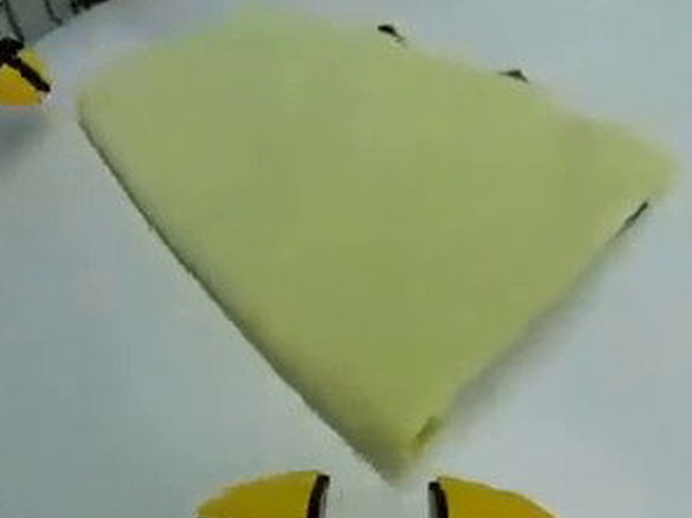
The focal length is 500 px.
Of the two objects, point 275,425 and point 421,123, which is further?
point 421,123

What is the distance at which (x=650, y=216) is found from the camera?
0.202m

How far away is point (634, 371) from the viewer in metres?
0.154

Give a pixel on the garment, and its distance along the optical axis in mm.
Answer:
(364,193), 231 mm

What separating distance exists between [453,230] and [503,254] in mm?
24

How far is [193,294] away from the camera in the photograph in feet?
0.677

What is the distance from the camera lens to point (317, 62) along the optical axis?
331 mm

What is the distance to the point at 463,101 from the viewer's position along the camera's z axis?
0.891 ft

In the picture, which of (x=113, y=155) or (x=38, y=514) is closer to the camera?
(x=38, y=514)

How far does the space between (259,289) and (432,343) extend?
75 millimetres

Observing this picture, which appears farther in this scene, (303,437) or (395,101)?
(395,101)

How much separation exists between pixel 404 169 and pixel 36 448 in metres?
0.209

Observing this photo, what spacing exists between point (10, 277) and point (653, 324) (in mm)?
314

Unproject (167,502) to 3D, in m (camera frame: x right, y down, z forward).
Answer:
(-0.061, 0.082, 0.146)

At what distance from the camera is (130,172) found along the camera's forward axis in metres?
0.277

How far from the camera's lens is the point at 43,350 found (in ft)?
0.641

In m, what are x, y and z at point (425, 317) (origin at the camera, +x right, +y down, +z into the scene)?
(0.029, 0.022, 0.180)

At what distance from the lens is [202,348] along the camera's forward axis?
7.37 inches
